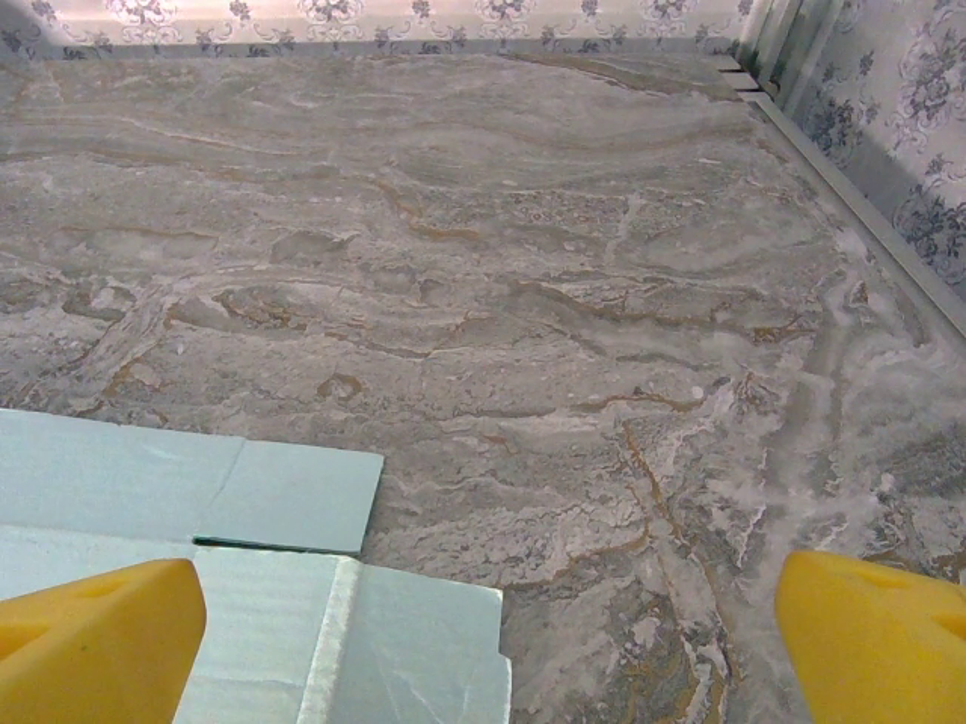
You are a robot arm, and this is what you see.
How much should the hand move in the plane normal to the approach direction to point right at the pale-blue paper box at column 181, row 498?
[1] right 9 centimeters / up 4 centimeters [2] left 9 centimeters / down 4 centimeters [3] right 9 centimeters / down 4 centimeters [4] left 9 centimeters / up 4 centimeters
2
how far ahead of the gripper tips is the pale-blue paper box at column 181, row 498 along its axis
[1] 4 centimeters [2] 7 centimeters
2
